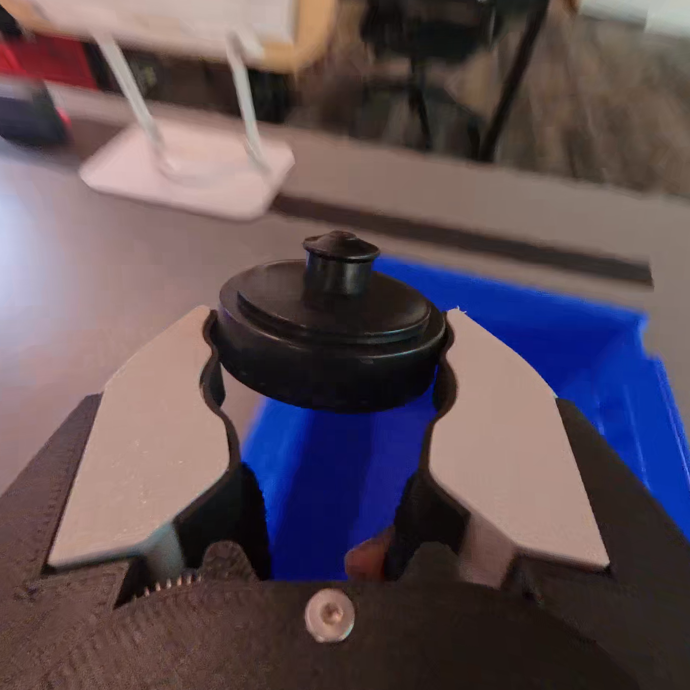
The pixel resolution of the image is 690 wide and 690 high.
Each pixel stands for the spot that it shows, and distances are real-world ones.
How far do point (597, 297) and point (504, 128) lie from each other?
83.29 inches

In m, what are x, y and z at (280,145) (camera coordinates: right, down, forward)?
(-0.090, -0.273, 0.547)

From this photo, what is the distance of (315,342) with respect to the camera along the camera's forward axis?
9.8 cm

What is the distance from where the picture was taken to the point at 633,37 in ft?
10.529

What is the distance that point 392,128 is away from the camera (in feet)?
6.663

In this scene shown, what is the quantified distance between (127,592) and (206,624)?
0.057 feet

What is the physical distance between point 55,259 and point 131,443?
1.360 ft

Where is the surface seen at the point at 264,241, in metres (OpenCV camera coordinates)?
(-0.088, -0.112, 0.433)

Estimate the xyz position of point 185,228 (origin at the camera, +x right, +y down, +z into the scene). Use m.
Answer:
(-0.176, -0.129, 0.436)

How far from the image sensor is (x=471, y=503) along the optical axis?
0.069 m

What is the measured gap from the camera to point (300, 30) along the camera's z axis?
34.7 cm

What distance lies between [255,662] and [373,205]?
48.9 cm

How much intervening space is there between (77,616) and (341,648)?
1.37 inches

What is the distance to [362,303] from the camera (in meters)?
0.111

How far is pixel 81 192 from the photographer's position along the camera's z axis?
1.498ft

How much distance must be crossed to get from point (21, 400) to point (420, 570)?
355 millimetres

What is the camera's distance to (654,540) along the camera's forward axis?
66 mm

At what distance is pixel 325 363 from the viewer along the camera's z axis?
0.097m
